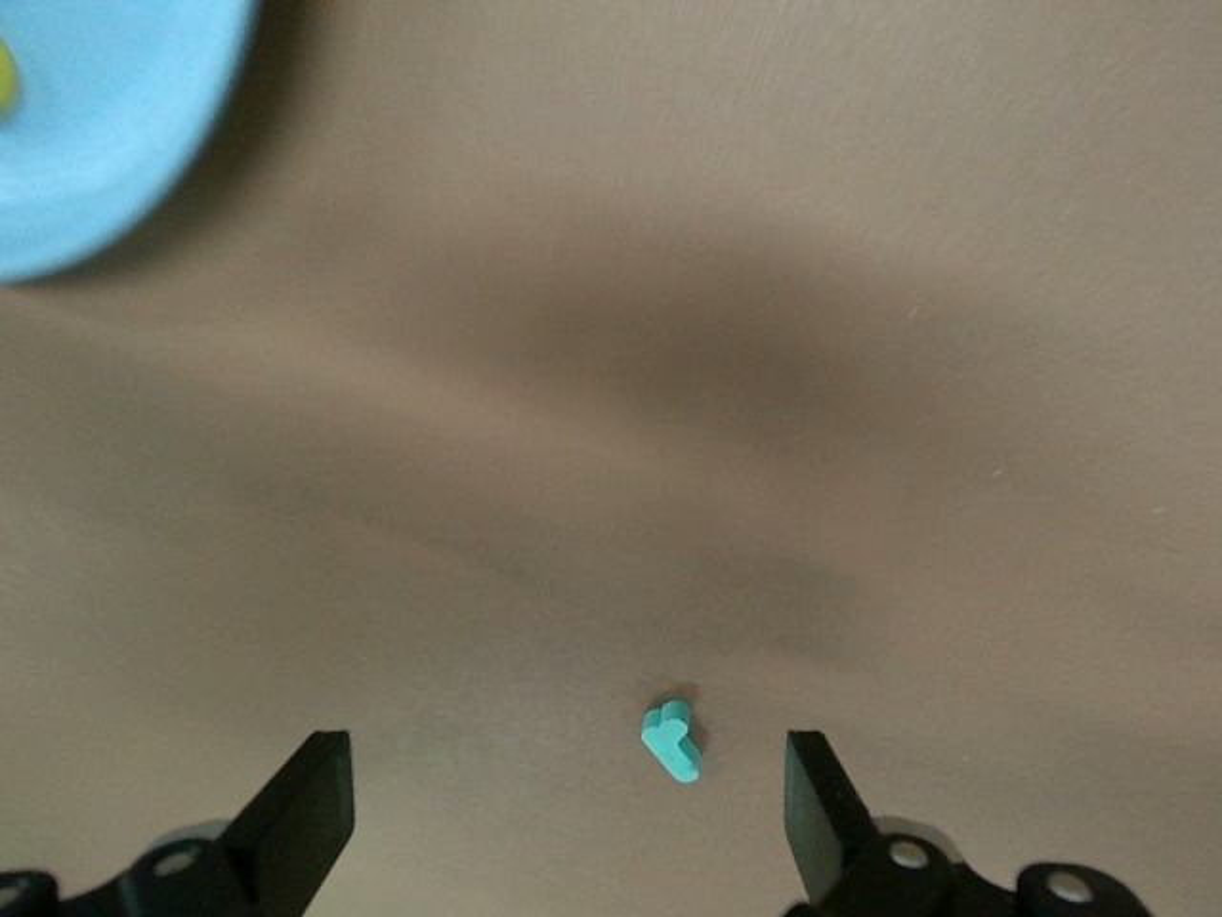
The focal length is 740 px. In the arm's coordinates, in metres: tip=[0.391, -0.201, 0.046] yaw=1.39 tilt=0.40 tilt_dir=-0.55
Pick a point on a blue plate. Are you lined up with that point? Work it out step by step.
Blue plate: at (125, 86)
Spot straight below the gripper: (610, 591)
Offset right in the image ≈ -0.107 m
Offset up in the image ≈ 0.134 m
Image right, in the arm's axes = (cos(yaw), sin(yaw)) = (cos(1.39), sin(1.39)) = (0.180, 0.984)
Image up, in the arm's axes = (-sin(yaw), cos(yaw)) = (-0.984, 0.180)
Move = offset right × image right + offset up × image up = -0.107 × (0.180, 0.984) + 0.134 × (-0.984, 0.180) = (-0.151, -0.081) m
New position = tip + move = (0.391, -0.201) + (-0.151, -0.081) = (0.240, -0.282) m
Distance to move = √((-0.151)² + (-0.081)²) = 0.171 m
Lined up (within 0.02 m)? 0.171 ≥ 0.02, so no
